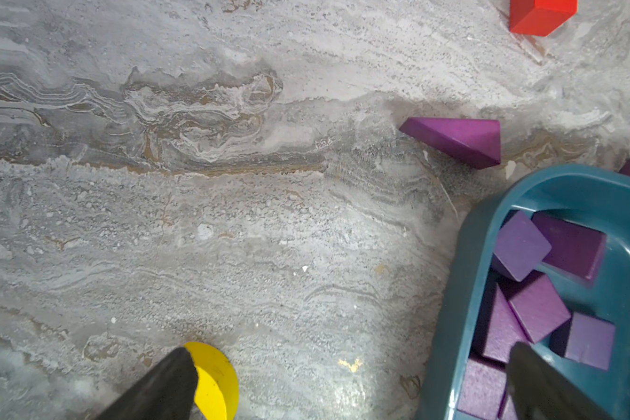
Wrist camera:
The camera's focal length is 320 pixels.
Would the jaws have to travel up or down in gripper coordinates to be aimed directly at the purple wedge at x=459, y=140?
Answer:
up
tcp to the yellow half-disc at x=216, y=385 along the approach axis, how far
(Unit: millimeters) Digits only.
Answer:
48
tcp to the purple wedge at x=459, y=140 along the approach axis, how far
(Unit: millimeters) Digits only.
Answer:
120
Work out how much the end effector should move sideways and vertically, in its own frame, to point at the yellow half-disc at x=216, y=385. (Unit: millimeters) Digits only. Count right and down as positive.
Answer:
-76, 90
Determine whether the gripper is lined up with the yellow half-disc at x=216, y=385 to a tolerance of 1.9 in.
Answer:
Nope.
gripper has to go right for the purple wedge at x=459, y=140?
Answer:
Yep.
